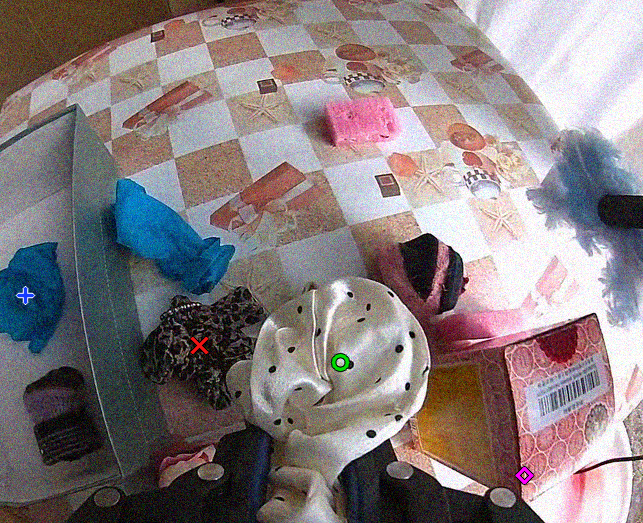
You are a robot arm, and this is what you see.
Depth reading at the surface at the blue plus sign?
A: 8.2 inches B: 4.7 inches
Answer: A
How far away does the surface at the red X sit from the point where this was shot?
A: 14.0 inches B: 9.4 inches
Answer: B
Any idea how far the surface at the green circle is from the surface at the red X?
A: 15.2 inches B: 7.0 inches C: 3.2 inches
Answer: B
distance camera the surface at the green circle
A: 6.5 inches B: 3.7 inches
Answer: B
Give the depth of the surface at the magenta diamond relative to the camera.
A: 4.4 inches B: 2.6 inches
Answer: A
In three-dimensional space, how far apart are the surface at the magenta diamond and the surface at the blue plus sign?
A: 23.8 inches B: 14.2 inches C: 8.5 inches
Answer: B
